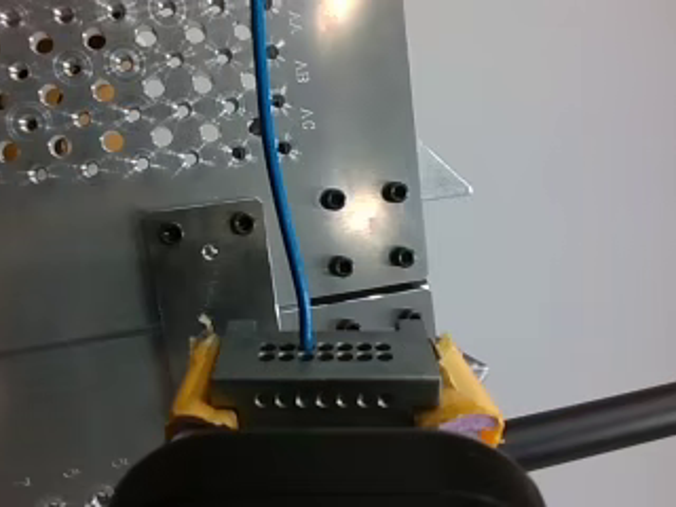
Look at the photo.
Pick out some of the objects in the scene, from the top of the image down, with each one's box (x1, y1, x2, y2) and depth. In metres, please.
1. black bolt: [382, 182, 410, 203], 0.289 m
2. black bolt: [319, 188, 346, 211], 0.284 m
3. metal bracket plate: [142, 201, 279, 382], 0.270 m
4. black bolt: [230, 211, 256, 237], 0.271 m
5. black bolt: [158, 222, 184, 245], 0.265 m
6. black bolt: [389, 247, 416, 268], 0.290 m
7. black bolt: [330, 256, 355, 279], 0.288 m

